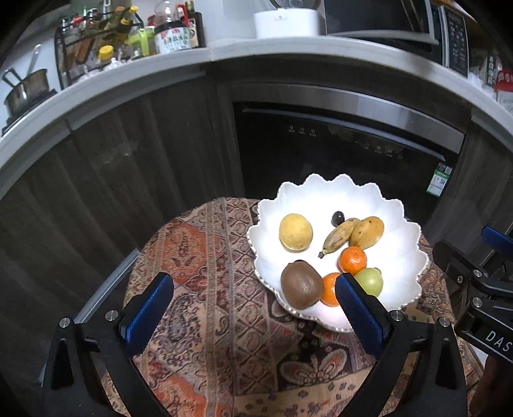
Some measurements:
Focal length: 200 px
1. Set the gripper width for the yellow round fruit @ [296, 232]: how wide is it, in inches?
The width across the yellow round fruit @ [296, 232] works out to 2.1 in.
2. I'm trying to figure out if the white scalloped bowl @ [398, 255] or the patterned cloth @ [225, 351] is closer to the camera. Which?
Checking the white scalloped bowl @ [398, 255] against the patterned cloth @ [225, 351], the one with less depth is the patterned cloth.
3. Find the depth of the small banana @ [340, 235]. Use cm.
The z-distance from the camera to the small banana @ [340, 235] is 30.5 cm.
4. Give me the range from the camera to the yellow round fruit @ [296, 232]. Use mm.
Seen from the camera, the yellow round fruit @ [296, 232] lies at a depth of 290 mm.
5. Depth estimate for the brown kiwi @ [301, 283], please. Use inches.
The estimated depth of the brown kiwi @ [301, 283] from the camera is 8.8 in.
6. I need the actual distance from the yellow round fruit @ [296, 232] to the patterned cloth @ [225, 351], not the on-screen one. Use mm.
The vector from the yellow round fruit @ [296, 232] to the patterned cloth @ [225, 351] has a length of 201 mm.
